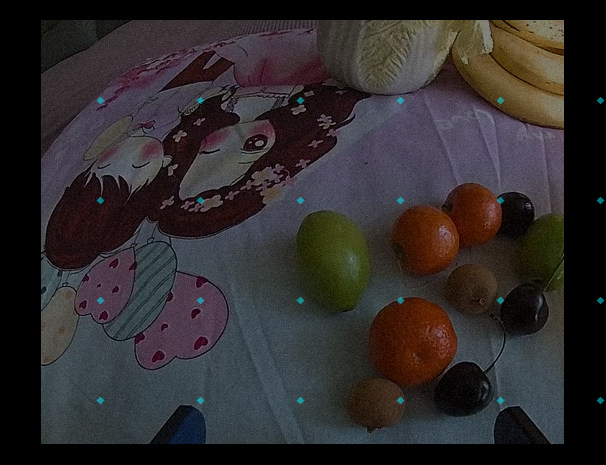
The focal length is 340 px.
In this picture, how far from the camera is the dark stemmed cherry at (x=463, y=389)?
0.121m

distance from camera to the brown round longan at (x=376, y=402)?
0.128m

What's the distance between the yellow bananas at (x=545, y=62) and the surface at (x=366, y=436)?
0.307m

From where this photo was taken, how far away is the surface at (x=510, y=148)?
0.224m

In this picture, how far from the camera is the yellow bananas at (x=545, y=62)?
0.208m

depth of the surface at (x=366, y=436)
0.134m

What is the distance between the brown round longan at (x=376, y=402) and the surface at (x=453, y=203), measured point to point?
0.115m

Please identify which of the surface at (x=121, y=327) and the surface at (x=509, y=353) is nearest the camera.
The surface at (x=509, y=353)

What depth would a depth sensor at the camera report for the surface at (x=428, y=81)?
0.275m

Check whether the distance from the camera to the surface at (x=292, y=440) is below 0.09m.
No

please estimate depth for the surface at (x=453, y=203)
0.176m

